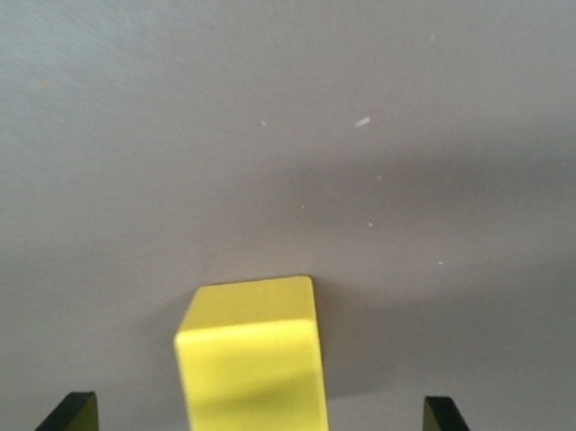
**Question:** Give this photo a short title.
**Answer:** Yellow block near gripper tips

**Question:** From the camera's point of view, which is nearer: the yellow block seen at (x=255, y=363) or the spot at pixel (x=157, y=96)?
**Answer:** the yellow block seen at (x=255, y=363)

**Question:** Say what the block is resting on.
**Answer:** The block is resting on a plain grey surface.

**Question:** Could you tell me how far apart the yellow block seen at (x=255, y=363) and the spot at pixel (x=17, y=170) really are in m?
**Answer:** 0.128 m

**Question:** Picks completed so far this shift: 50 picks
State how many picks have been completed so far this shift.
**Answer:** 50 picks have been completed so far this shift.

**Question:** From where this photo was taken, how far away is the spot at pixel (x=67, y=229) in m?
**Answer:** 0.234 m

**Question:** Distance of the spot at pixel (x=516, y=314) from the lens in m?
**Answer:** 0.240 m

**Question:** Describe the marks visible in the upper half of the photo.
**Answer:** There are a few small, scattered white specks.

